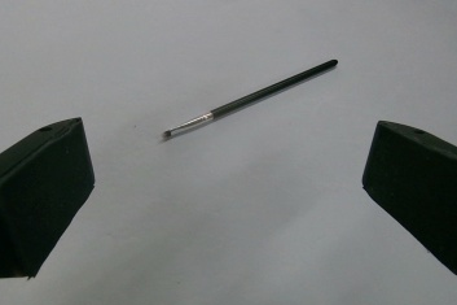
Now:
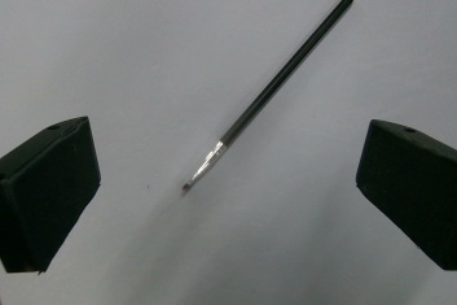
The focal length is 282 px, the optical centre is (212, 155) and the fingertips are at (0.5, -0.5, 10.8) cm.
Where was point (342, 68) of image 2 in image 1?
[318, 101]
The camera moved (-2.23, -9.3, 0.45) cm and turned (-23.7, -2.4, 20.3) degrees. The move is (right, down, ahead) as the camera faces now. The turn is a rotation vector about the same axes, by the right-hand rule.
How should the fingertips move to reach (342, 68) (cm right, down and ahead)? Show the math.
Match in image 1: (318, 101)
Lens distortion: small
Without the rotation = (318, 101) rotated by (23.7, 2.4, -20.3) degrees = (302, -88)
Disparity in y = -88 - 68 = -156 px
Pixels from centre = -88 - 155 = -243 px
Depth = (focal length * move down - pixels from centre * move ahead) / disparity = (282 * (-9.3) - (-243) * 0.45) / (-156) = (-2622.6 - (-109.35)) / (-156) = -2513.25 / (-156) = 16.1 cm
Right of the camera = (x - centre x) * depth / focal length = (342 - 212) * 16.1 / 282 = 7.4 cm
Down from the camera = (y - centre y) * depth / focal length = (68 - 155) * 16.1 / 282 = -5.0 cm
Offset = (right, down, depth) - fingertips = (7.4, -5.0, 16.1) - (0.5, -0.5, 10.8) = (6.9, -4.5, 5.3) cm
Between the fingers? no
